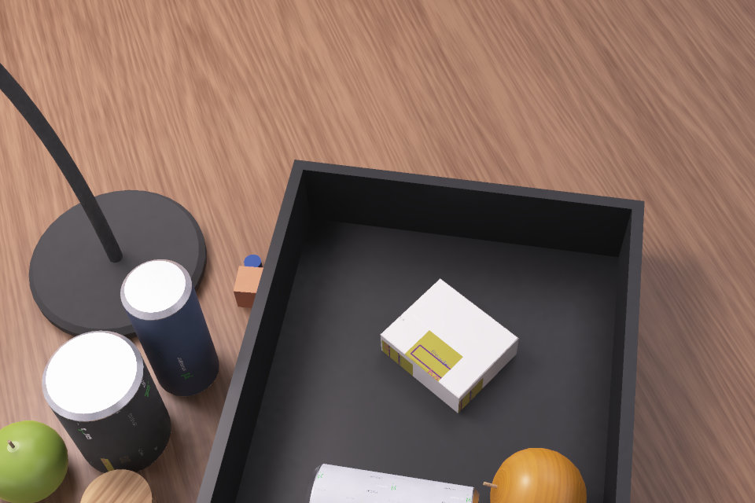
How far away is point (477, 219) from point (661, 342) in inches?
7.37

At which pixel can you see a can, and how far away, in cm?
[171, 326], 77.3 cm

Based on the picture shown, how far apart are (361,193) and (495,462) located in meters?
0.260

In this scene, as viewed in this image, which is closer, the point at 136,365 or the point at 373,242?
the point at 136,365

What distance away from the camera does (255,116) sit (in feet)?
3.410

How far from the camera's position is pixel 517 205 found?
35.09 inches

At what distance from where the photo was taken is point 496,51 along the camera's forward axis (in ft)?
3.535

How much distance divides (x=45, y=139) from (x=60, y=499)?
0.282 meters

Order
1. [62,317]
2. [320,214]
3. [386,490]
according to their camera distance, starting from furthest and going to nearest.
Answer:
1. [320,214]
2. [62,317]
3. [386,490]

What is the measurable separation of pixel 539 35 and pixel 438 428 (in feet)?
1.503

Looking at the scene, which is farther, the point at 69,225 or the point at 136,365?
the point at 69,225

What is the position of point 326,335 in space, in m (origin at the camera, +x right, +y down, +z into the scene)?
(-0.043, 0.072, 0.893)

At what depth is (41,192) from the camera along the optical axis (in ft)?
3.265

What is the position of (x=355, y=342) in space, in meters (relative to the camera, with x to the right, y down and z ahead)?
(-0.019, 0.077, 0.889)

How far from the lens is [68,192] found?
3.261ft

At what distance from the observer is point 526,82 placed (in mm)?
1052

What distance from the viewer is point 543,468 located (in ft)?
2.440

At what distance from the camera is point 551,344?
88.0 centimetres
